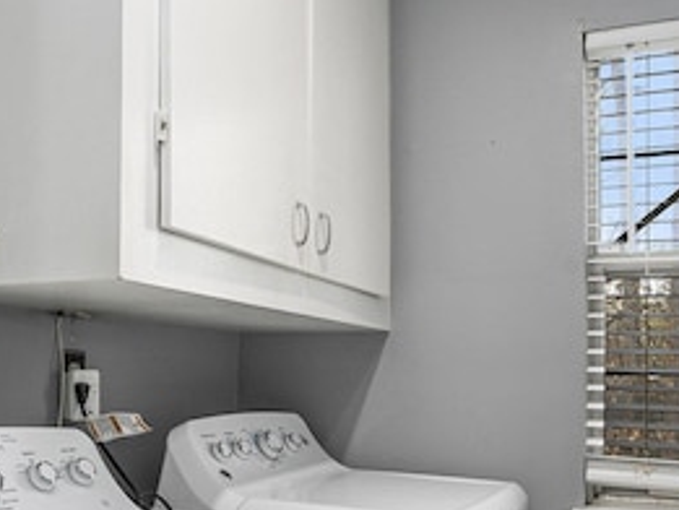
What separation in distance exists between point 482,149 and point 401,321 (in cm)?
52

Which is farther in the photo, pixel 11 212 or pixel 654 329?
pixel 654 329

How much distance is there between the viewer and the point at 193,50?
128 centimetres

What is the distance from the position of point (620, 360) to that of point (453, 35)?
3.32 ft

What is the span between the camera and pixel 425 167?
225 cm

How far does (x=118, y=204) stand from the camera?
1.10 m

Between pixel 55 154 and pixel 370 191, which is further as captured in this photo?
pixel 370 191

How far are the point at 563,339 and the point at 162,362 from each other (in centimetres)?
106

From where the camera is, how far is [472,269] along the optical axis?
7.08ft

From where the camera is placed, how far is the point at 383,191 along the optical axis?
2.16 meters

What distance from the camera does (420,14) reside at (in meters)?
2.32

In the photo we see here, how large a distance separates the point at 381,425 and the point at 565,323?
23.0 inches

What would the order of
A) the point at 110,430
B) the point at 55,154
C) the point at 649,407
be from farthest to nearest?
1. the point at 649,407
2. the point at 110,430
3. the point at 55,154

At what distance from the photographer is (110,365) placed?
69.5 inches

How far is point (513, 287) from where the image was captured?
2.11 metres

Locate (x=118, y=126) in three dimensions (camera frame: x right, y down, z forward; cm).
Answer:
(-32, -18, 112)

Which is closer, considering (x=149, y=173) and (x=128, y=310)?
(x=149, y=173)

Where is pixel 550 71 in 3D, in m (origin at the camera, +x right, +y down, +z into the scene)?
(0.55, -0.47, 2.15)

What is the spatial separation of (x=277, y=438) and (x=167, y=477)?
406mm

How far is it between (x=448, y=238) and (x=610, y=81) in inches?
22.7

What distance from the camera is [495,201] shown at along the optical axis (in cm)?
217

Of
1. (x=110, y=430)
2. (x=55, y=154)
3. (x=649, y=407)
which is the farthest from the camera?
(x=649, y=407)

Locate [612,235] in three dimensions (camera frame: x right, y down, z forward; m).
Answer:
(0.72, -0.04, 2.09)
